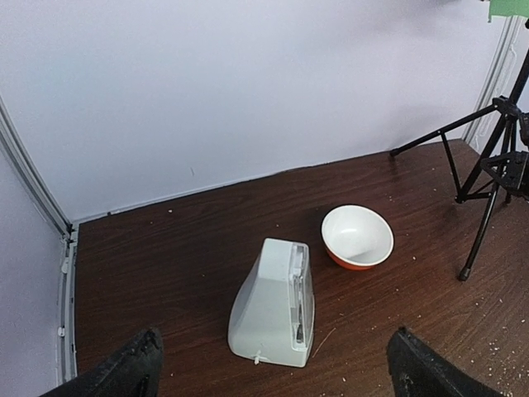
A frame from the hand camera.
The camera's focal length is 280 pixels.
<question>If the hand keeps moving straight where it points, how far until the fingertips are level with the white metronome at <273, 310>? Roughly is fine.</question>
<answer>about 11 centimetres</answer>
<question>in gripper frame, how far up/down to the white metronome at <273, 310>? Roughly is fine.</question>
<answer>down: 10 centimetres</answer>
